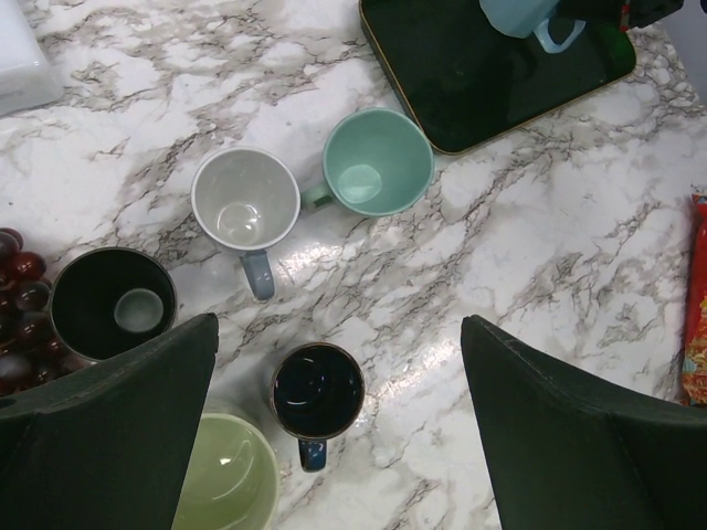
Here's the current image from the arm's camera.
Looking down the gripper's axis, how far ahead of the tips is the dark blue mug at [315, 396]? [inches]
~2.3 in.

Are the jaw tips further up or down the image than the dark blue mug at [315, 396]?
Up.

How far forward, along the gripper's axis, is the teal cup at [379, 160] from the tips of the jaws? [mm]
~243 mm.

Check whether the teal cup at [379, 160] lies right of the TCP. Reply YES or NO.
YES.

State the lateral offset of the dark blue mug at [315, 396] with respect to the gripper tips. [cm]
Left by 2.5 cm.

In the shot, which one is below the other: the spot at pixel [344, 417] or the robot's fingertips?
The spot at pixel [344, 417].

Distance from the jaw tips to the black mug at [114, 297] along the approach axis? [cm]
~10.2 cm.

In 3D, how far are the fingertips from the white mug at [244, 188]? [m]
~0.207 m.

